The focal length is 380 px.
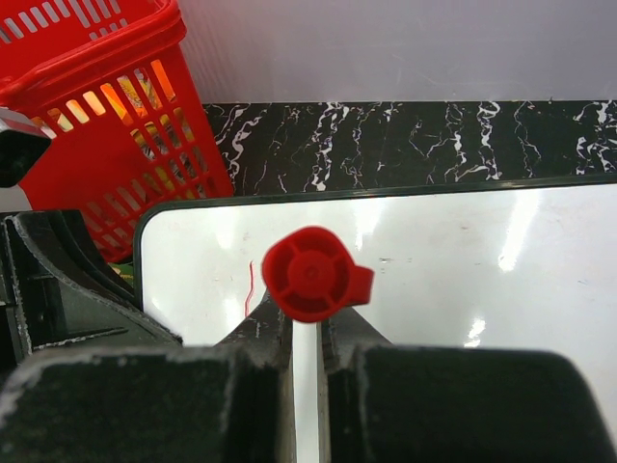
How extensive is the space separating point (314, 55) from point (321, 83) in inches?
1.71

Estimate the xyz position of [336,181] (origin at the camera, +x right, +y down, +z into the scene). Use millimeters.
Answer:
(31, -69, 484)

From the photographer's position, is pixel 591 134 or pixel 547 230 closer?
pixel 547 230

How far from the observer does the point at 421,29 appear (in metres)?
0.462

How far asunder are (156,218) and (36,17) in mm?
448

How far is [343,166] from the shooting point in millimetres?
497

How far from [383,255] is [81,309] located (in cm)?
17.8

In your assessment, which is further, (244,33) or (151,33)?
(244,33)

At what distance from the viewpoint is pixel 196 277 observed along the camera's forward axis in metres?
0.231

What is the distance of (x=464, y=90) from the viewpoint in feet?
1.676

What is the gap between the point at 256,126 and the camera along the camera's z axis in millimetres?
584

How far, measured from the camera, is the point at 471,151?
0.466m

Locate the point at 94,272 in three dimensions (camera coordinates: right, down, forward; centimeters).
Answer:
(-13.9, 2.4, 24.0)

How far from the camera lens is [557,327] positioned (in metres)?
0.196

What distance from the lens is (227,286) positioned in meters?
0.228

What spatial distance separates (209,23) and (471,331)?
1.746ft

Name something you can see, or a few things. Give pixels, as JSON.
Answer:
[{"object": "pen", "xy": [307, 273]}]

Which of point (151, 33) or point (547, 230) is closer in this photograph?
point (547, 230)
